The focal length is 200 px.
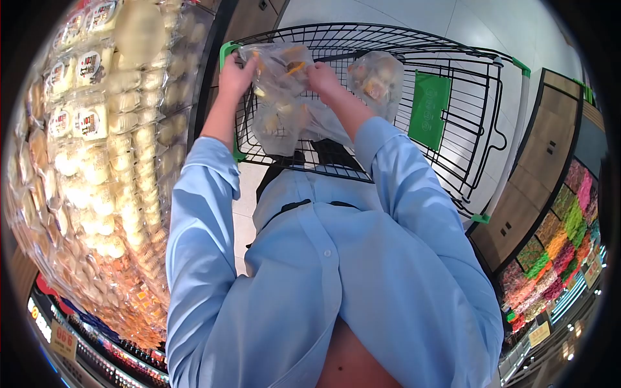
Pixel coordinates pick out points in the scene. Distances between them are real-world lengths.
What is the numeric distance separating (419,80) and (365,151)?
19.74 inches

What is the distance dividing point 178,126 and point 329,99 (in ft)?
1.462

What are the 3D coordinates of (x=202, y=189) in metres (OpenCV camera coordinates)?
(-0.154, -0.017, 0.260)

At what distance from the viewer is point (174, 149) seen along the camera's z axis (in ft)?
1.674

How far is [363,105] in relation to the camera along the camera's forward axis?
351mm

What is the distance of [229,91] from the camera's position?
331mm

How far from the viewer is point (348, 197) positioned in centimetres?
40.5

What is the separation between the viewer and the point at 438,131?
1.769ft

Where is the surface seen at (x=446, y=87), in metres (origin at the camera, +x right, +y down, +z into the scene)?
(0.441, -0.364, 0.444)

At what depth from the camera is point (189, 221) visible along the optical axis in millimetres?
230

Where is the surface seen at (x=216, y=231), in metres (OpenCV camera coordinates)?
(-0.127, 0.041, 0.253)

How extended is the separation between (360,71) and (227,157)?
0.614 m

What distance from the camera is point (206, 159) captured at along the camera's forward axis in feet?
0.885

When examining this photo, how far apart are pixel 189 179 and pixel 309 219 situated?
19.1 cm

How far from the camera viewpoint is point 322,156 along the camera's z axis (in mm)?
1207

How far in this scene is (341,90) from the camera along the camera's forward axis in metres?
0.357
